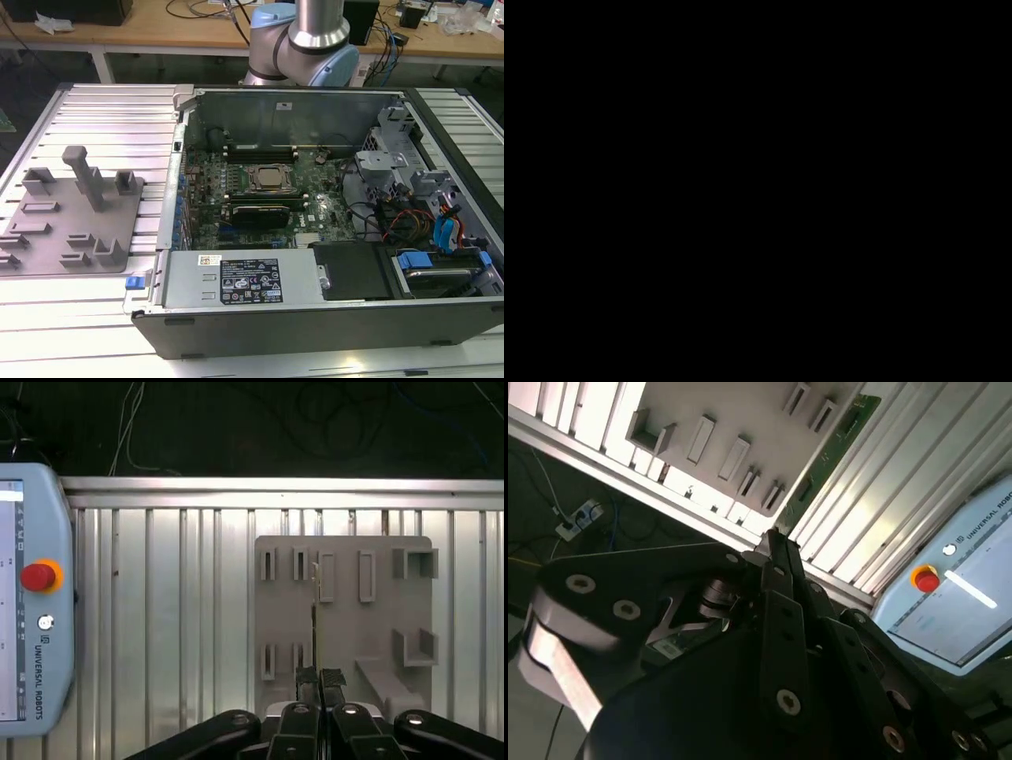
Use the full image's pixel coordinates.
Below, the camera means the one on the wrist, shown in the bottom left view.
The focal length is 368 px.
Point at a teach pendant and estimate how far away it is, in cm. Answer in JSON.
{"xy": [32, 594], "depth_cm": 39.0}
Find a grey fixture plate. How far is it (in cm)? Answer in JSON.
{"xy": [370, 630], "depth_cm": 42.6}
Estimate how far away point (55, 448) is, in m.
1.244
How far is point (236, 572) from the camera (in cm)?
43.1
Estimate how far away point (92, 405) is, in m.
1.253
